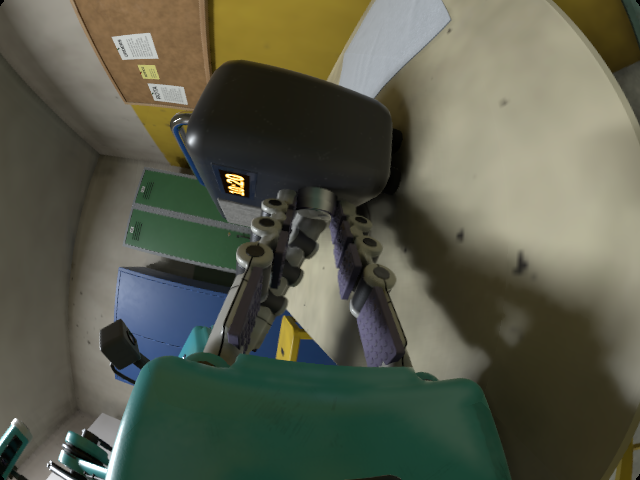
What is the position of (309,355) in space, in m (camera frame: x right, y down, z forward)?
(-0.077, 0.843, 1.605)

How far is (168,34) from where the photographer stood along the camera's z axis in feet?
1.65

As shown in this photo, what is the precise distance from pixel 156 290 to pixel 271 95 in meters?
1.68

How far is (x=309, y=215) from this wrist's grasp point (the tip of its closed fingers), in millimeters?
17

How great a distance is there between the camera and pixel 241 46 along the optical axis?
622mm

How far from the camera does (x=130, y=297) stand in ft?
4.16

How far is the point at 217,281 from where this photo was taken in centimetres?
188.5

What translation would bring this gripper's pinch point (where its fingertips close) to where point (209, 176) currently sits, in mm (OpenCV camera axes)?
(-79, -36, 11)

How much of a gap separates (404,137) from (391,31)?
199mm

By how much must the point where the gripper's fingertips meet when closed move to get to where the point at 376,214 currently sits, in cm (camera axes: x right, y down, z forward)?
(5.0, -1.0, 4.5)

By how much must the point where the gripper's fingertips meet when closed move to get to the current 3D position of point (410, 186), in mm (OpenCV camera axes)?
(65, -26, 3)

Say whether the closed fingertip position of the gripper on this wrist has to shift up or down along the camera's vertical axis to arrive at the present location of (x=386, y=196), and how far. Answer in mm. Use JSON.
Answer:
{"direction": "up", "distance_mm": 24}

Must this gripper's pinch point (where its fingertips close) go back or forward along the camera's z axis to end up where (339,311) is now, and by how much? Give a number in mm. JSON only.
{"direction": "forward", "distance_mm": 75}

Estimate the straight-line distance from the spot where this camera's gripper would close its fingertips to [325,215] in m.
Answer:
0.009

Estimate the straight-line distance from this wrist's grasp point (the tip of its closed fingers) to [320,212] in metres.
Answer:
0.008

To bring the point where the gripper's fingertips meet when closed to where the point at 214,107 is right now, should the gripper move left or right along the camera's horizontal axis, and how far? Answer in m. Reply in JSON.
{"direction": "left", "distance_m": 0.059}

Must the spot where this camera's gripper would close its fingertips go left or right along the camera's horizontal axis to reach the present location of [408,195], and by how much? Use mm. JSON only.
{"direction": "right", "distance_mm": 64}

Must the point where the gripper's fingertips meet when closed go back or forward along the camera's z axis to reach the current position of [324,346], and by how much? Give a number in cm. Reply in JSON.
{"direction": "forward", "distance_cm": 9.0}

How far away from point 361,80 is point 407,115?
0.634ft

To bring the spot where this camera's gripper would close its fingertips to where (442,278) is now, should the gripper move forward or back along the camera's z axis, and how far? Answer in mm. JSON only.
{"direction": "back", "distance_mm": 40}
